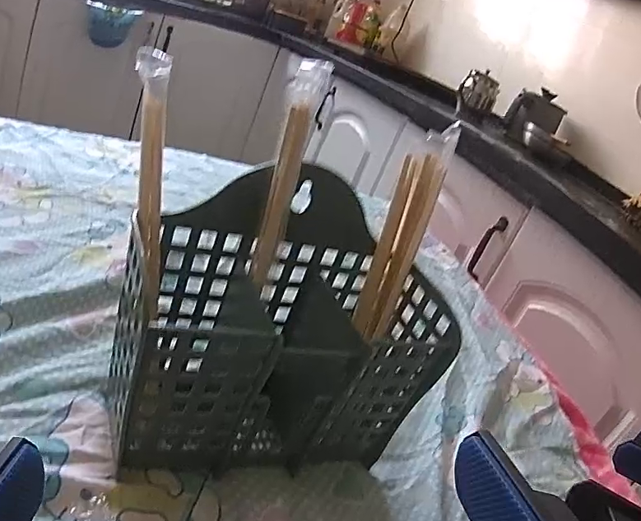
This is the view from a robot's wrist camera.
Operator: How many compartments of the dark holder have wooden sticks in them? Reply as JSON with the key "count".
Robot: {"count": 3}
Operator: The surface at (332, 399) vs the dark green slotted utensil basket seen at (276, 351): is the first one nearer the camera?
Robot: no
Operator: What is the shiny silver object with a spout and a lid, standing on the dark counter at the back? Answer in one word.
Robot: Kettle
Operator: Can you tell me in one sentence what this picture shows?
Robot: A dark, slotted plastic holder with plastic-wrapped wooden chopsticks in it stands on a patterned tablecloth in a kitchen, with pale cabinets and a dark countertop behind it and blue-and-black gripper tips at the bottom edges.
